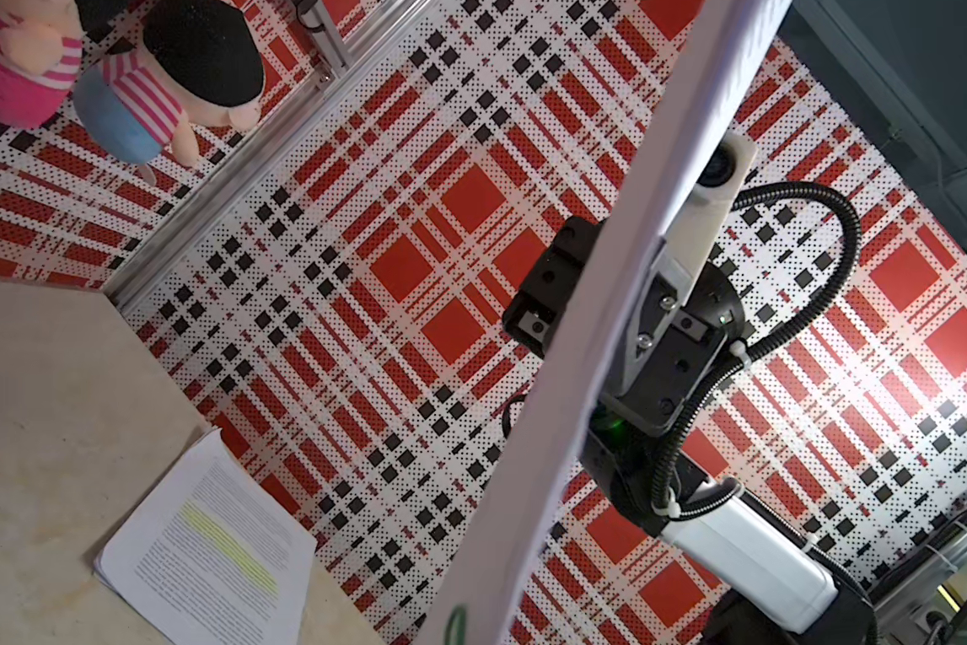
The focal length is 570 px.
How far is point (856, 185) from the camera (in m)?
0.77
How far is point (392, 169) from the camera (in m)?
0.84
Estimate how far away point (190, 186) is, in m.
0.82
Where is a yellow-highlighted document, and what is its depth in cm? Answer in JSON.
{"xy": [206, 559], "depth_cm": 59.7}
